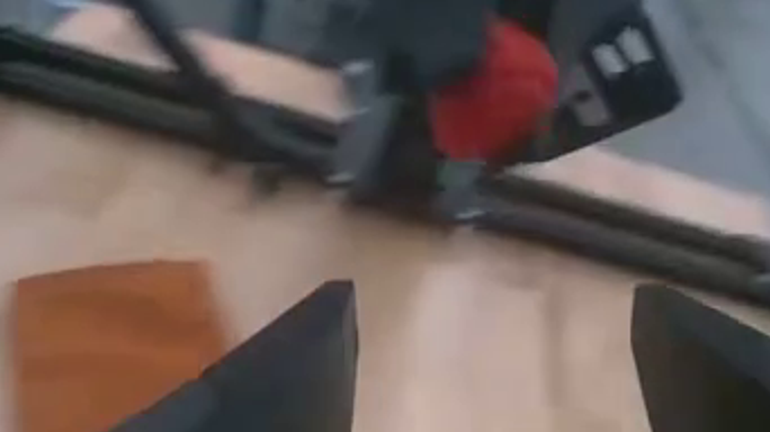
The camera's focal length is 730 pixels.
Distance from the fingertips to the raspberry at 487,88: 0.056 m.
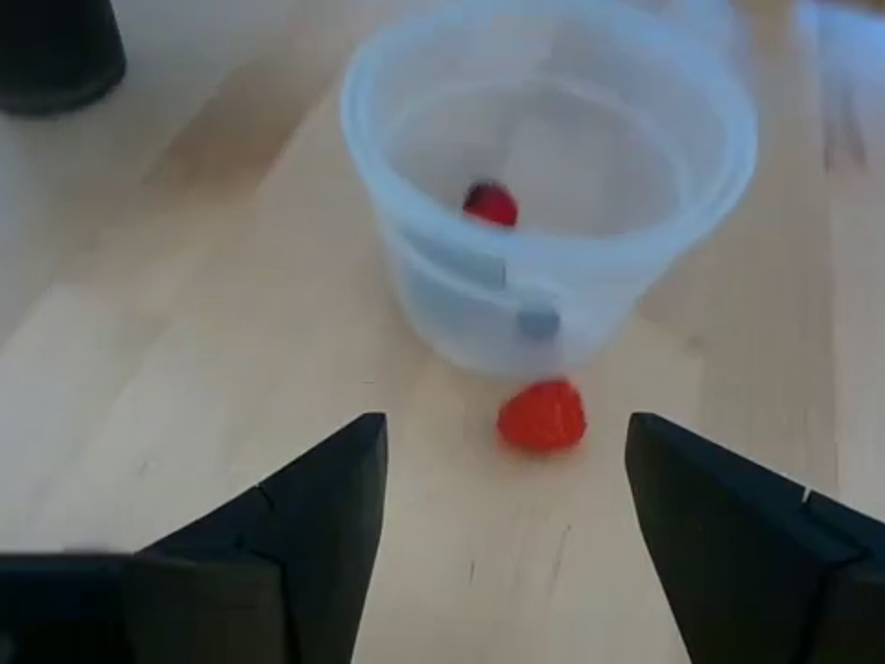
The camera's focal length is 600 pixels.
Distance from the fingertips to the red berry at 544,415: 0.082 m.
